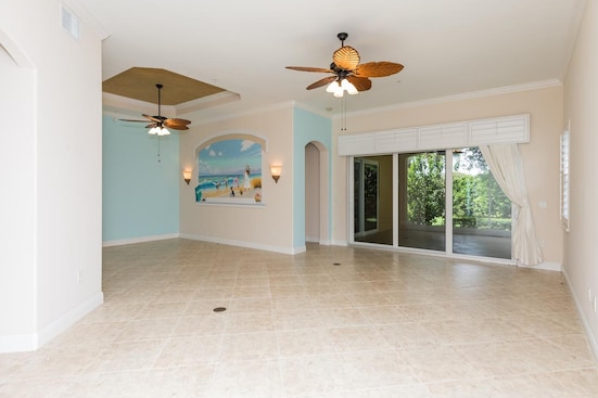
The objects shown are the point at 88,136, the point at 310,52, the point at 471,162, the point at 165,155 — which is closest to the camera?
the point at 88,136

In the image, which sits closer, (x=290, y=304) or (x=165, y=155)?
(x=290, y=304)

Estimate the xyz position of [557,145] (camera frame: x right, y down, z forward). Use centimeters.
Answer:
(444, -92, 546)

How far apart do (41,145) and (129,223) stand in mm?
5937

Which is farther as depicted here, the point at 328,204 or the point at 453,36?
the point at 328,204

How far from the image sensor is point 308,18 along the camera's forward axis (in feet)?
11.8

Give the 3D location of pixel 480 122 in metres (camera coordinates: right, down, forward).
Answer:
(3.46, -1.47, 6.08)

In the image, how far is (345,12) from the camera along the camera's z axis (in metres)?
3.48

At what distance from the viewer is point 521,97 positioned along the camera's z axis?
575 cm

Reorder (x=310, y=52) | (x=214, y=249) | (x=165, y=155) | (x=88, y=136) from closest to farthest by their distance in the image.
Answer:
(x=88, y=136) → (x=310, y=52) → (x=214, y=249) → (x=165, y=155)

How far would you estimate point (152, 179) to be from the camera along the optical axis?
8.86 m

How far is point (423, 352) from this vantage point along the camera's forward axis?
2.83 meters

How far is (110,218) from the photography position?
7.99 metres

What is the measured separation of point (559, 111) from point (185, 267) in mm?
7134

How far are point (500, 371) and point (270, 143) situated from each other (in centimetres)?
594

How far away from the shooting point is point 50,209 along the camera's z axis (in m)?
3.07

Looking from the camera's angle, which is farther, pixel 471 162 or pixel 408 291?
pixel 471 162

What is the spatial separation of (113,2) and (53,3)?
52 cm

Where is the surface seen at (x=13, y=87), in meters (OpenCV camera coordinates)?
(-2.48, -0.97, 2.82)

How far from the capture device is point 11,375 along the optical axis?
2532 mm

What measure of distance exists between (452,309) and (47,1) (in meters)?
5.29

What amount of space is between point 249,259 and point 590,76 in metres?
5.73

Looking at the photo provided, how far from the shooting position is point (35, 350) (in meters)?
2.90
